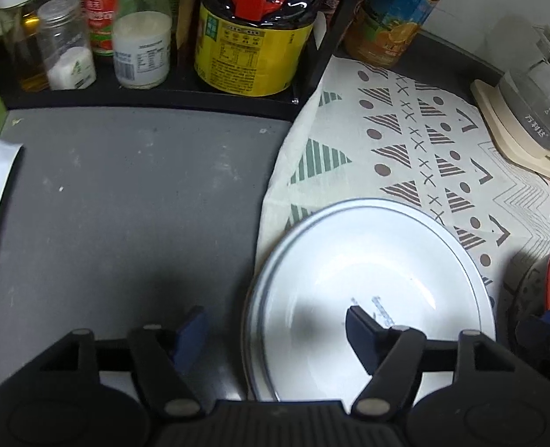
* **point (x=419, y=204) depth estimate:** 30.4 centimeters.
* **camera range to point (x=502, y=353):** 7.4 centimeters.
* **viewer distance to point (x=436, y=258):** 23.4 centimeters.
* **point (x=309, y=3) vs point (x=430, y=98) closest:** Point (x=309, y=3).
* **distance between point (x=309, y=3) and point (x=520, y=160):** 38.6 centimeters.
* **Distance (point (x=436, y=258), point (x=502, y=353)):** 17.2 centimeters.
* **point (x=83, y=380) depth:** 6.1 centimeters.
